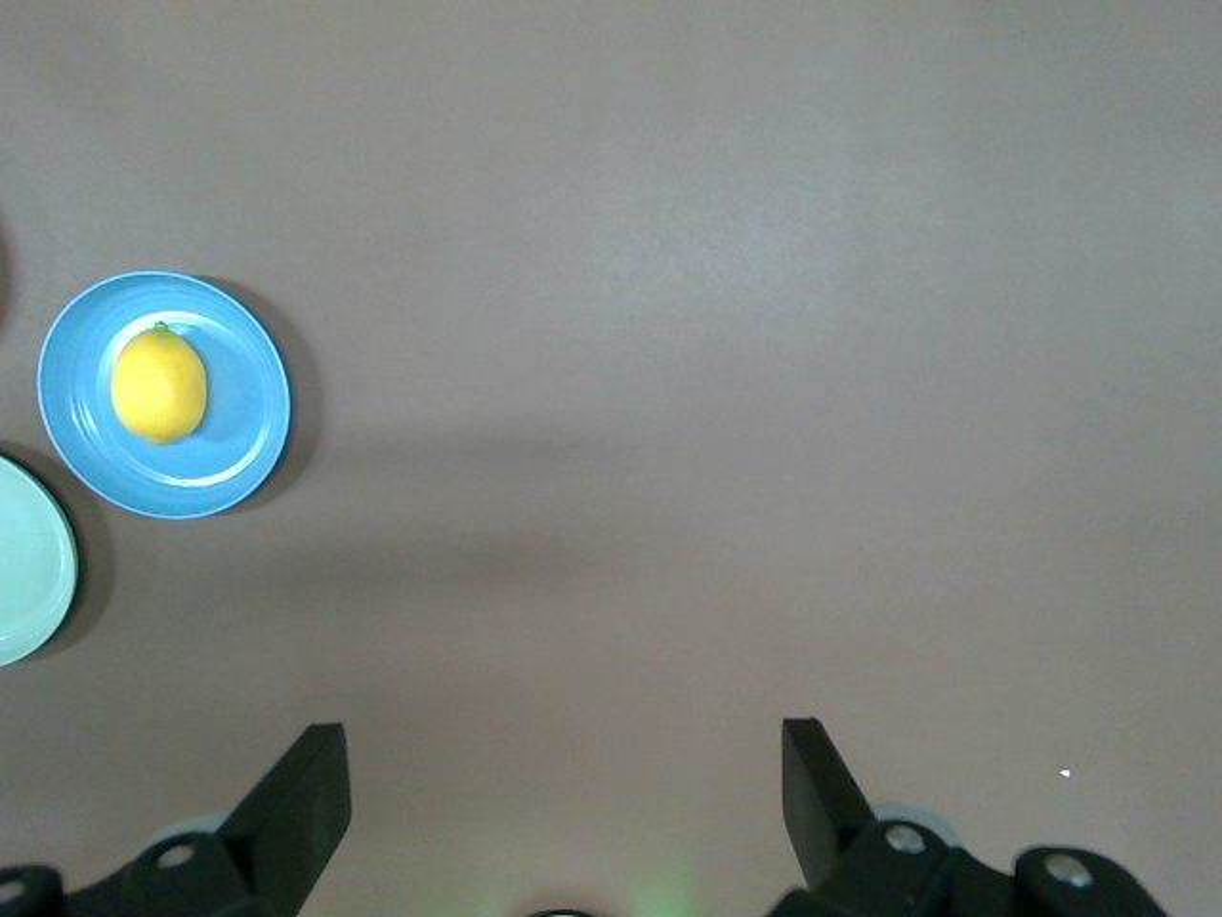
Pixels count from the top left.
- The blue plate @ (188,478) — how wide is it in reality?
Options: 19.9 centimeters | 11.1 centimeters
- 19.9 centimeters
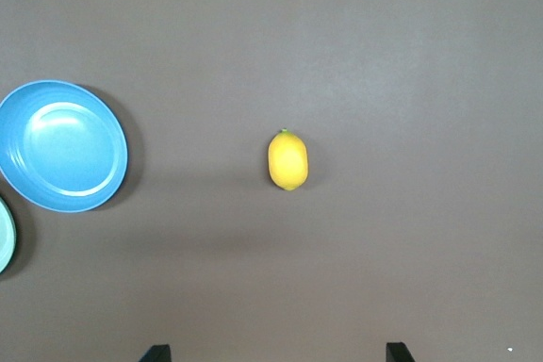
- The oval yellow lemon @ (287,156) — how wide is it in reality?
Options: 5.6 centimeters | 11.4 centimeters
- 5.6 centimeters
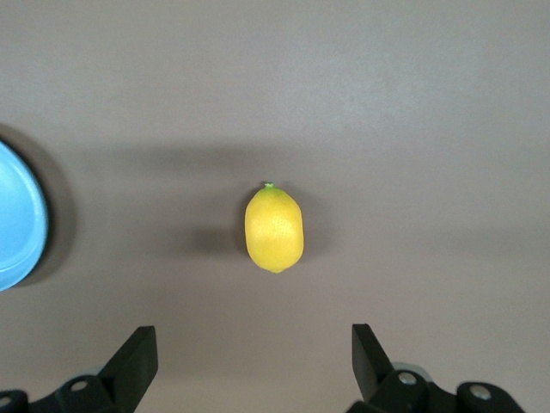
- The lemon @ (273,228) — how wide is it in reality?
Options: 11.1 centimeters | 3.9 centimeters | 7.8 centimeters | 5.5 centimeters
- 5.5 centimeters
